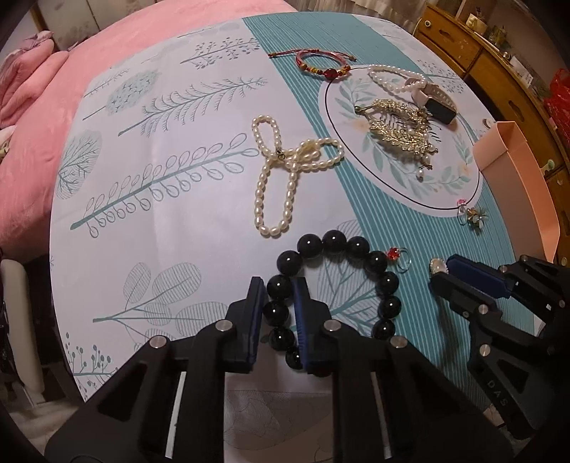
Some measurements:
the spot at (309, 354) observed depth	7 centimeters
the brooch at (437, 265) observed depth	13 centimeters
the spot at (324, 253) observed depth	14 centimeters
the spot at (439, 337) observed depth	12 centimeters
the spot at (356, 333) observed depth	7 centimeters
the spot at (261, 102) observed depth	18 centimeters
